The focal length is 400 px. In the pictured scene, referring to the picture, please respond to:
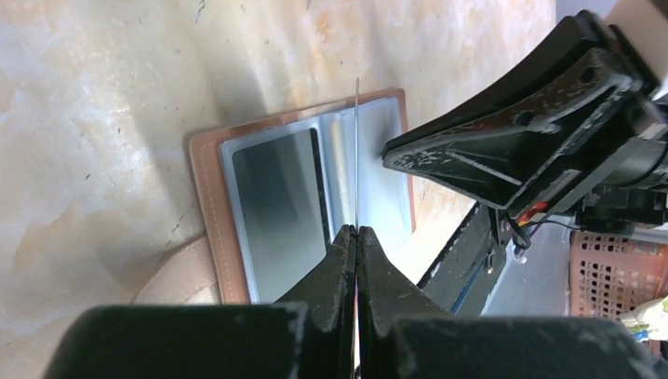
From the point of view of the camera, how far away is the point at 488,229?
17.10 inches

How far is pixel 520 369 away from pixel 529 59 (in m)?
0.213

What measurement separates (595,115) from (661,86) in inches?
1.15

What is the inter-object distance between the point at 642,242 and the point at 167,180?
88.1 centimetres

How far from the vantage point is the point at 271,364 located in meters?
0.031

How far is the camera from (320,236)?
21.4 centimetres

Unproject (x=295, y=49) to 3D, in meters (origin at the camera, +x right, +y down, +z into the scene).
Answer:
(-0.019, -0.069, 0.198)

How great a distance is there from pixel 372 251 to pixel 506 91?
0.140 meters

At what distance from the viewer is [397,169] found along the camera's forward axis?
0.780 feet

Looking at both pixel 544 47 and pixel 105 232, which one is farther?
pixel 544 47

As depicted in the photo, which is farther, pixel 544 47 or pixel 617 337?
pixel 544 47

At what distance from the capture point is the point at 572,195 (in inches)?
8.27

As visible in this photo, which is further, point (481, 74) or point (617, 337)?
point (481, 74)

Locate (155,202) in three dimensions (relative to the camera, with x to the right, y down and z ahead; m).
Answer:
(-0.066, 0.005, 0.153)

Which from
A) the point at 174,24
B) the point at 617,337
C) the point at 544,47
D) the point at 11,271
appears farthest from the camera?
the point at 544,47

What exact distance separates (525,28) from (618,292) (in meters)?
0.601

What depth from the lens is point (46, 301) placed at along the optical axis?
13.1 centimetres

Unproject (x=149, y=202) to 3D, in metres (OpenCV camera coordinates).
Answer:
(-0.068, 0.005, 0.152)

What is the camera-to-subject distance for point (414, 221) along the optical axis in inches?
11.90

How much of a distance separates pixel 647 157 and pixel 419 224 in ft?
0.512

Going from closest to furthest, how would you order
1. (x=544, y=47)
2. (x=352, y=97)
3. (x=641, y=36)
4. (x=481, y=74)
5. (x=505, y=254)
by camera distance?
1. (x=641, y=36)
2. (x=544, y=47)
3. (x=352, y=97)
4. (x=481, y=74)
5. (x=505, y=254)

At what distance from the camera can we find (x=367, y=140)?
239 mm

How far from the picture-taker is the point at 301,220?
0.201 m
